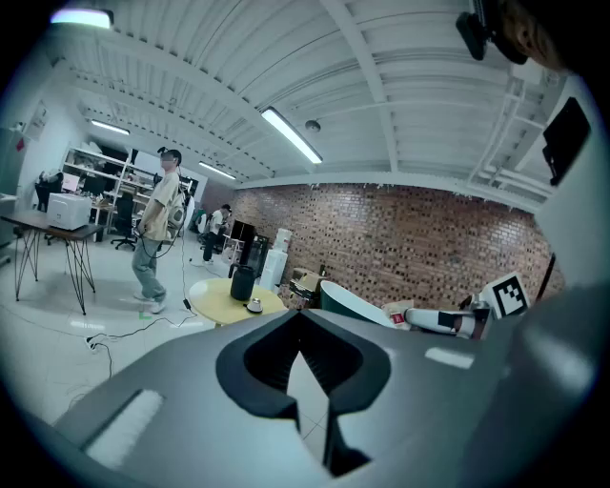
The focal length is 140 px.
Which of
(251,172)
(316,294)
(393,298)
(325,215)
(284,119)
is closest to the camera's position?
(284,119)

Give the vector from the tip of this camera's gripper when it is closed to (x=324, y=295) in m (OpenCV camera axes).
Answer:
(0.264, 0.616, 1.621)

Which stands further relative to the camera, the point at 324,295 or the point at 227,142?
the point at 227,142

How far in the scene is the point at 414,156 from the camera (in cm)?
172.9

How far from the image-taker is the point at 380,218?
205.3 centimetres

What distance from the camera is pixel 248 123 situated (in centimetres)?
202.0

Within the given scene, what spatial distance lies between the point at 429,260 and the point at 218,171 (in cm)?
518.1

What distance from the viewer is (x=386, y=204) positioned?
202.9cm

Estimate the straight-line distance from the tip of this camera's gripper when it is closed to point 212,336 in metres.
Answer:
0.07

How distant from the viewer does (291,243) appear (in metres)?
3.02

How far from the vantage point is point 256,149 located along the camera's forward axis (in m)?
2.85

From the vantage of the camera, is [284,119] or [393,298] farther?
[393,298]

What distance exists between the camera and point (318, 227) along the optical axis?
267.2cm

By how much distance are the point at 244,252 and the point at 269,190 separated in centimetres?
181.2

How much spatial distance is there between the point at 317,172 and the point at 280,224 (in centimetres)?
142.7

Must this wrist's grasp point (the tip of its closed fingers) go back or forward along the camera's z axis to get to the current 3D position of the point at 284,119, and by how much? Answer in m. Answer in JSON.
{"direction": "forward", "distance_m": 1.278}

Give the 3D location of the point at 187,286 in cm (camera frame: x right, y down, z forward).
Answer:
(-181.5, 68.9, 185.7)

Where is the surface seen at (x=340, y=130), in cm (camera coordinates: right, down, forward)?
(56.8, -169.2, 179.9)

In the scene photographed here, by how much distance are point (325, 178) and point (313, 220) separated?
0.91 m

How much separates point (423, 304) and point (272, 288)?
2.52 metres

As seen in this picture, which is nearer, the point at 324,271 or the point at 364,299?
the point at 364,299

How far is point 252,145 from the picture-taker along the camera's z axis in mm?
2724

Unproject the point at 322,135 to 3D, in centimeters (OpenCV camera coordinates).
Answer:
(32.5, -175.5, 203.2)

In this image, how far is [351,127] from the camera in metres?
1.68

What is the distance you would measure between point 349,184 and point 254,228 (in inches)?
104.81

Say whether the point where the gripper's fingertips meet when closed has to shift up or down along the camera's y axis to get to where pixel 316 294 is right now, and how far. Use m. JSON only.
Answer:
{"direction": "down", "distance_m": 0.757}

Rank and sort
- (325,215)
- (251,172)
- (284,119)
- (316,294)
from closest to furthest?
(284,119) → (316,294) → (325,215) → (251,172)
